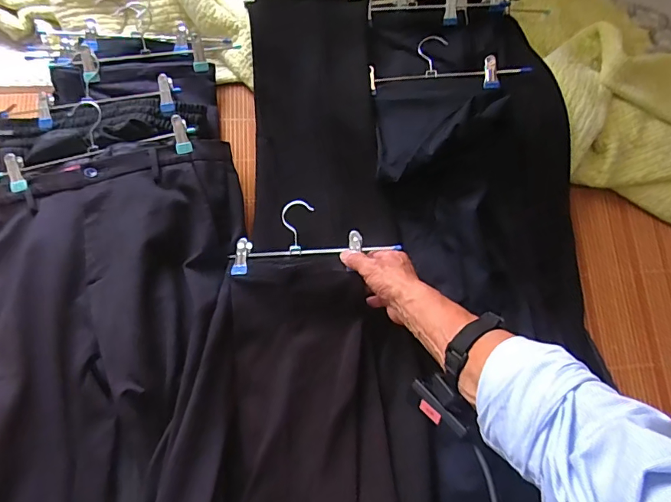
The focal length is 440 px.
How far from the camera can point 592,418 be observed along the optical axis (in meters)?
0.302

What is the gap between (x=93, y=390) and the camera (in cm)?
55.0

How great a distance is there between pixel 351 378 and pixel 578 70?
1.965 ft

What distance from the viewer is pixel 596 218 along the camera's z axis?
2.380 feet

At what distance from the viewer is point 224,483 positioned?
1.813 feet

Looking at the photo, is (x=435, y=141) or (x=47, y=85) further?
(x=47, y=85)

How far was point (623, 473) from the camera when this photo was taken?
25.3 cm

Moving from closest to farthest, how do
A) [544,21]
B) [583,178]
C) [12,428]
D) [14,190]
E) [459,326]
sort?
[459,326] < [12,428] < [14,190] < [583,178] < [544,21]

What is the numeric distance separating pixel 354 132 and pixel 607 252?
45.5 centimetres

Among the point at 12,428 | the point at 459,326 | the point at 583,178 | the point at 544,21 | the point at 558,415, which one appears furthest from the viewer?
the point at 544,21

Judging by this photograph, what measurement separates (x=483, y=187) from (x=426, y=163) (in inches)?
3.44

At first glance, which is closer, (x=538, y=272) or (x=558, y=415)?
(x=558, y=415)

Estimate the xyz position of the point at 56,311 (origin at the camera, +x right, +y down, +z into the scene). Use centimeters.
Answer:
(-36.3, 7.8, 57.6)

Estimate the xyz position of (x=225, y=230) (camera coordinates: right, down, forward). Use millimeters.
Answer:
(-162, -30, 653)

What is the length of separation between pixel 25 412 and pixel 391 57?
0.711 metres

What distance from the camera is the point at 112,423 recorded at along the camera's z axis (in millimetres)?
542

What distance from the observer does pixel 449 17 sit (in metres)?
0.714

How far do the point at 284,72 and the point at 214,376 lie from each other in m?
0.470

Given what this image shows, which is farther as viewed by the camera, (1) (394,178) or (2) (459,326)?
(1) (394,178)

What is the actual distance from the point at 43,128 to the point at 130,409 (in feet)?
1.525

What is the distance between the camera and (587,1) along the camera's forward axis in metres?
0.798

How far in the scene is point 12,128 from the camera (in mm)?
693

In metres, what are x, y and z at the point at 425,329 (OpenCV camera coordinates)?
(0.095, 0.083, 0.468)
